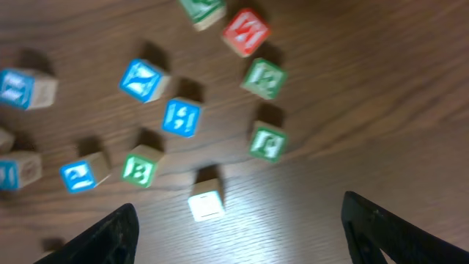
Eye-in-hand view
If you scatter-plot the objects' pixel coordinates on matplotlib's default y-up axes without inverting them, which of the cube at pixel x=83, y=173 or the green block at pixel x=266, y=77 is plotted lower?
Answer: the green block
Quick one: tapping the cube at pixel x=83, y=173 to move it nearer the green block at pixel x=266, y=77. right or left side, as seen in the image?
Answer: left
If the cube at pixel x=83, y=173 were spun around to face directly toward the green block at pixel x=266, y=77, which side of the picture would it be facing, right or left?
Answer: right
